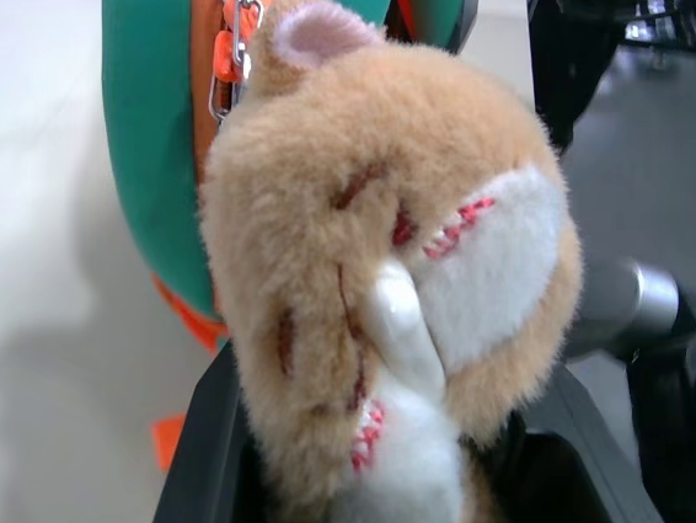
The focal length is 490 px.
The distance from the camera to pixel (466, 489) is 6.2 cm.
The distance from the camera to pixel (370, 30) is 6.7 cm.
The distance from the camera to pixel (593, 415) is 6.4 cm.
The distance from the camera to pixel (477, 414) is 6.1 cm.
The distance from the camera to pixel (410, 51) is 6.4 cm.
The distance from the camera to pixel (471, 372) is 6.1 cm.
